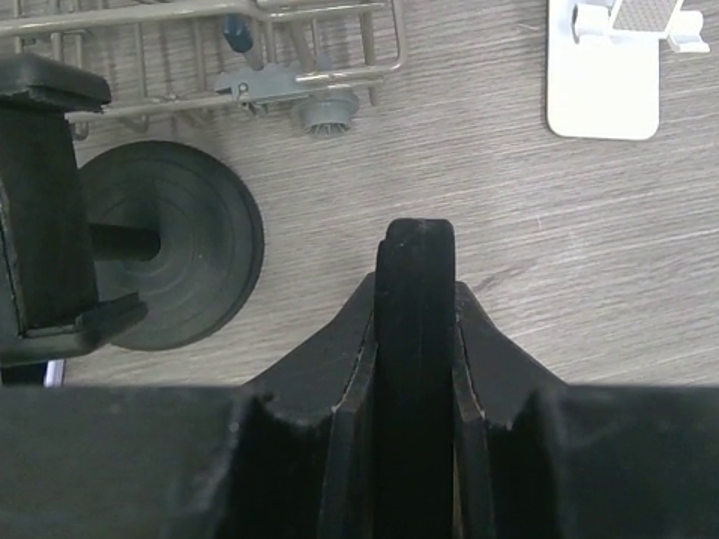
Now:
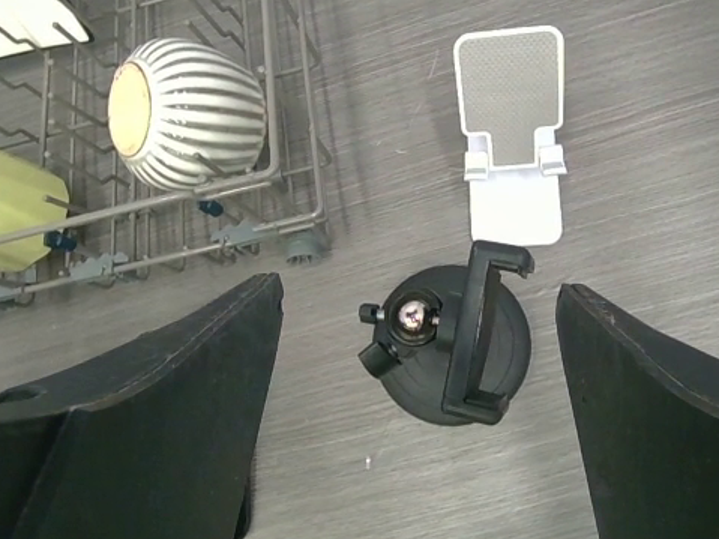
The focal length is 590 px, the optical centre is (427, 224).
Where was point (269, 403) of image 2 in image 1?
[266, 318]
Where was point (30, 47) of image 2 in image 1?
out of view
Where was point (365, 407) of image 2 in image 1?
hidden
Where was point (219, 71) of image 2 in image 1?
out of view
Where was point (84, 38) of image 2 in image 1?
out of view
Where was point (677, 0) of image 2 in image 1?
out of view
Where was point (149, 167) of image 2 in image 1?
out of view
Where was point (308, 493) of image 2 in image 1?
hidden
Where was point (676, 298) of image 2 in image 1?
out of view
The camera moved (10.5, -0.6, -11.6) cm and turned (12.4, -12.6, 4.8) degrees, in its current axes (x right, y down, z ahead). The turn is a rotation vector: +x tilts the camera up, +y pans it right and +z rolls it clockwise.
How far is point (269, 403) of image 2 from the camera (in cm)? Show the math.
In image 1: (266, 318)
Lens distortion: small
With the camera's turn undone = (266, 318) rotated by (-12.4, 12.6, -4.8) degrees = (408, 459)
Shift in x = 408 - 269 = 139 px
Pixels from centre = 408 - 427 = -19 px
Depth = (focal length · move right - pixels from centre · move ahead) / shift = (590 · 10.5 - (-19) · (-11.6)) / 139 = (6195 - 220.4) / 139 = 5974.6 / 139 = 43.0 cm
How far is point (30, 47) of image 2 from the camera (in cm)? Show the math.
In image 1: out of view, so can't triangulate
Estimated depth ≈ 49.8 cm
